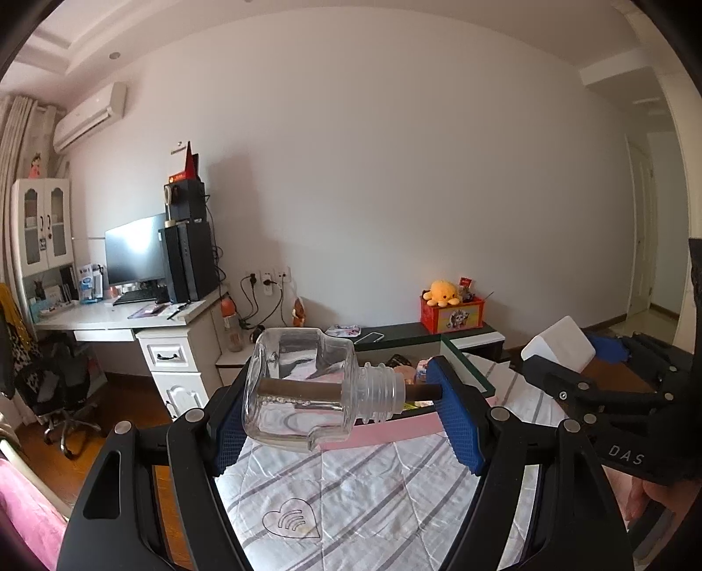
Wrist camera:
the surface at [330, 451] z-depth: 0.342 m
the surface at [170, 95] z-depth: 1.138 m
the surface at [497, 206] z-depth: 1.437 m
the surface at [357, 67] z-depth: 1.206 m
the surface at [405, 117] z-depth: 1.296 m
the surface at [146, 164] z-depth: 1.235 m
